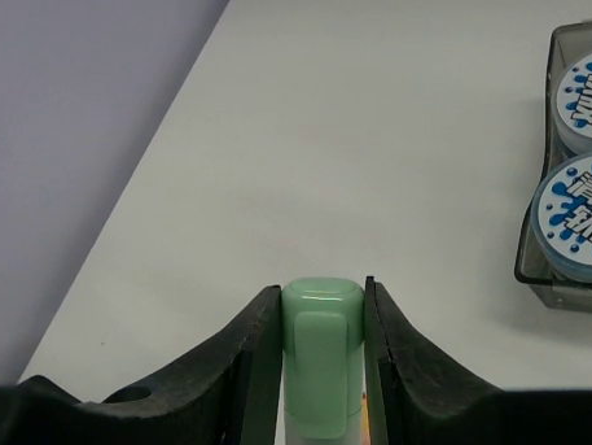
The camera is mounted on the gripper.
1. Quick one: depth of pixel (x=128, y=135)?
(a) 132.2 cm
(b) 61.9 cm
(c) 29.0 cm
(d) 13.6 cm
b
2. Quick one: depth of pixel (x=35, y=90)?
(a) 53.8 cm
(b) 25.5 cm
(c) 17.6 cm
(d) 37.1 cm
a
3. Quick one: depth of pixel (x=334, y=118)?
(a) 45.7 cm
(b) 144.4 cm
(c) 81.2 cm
a
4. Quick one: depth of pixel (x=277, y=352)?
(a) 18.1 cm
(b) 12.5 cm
b
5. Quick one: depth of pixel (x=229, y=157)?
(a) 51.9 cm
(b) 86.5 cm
a
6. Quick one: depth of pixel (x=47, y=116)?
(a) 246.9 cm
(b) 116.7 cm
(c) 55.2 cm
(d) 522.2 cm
c
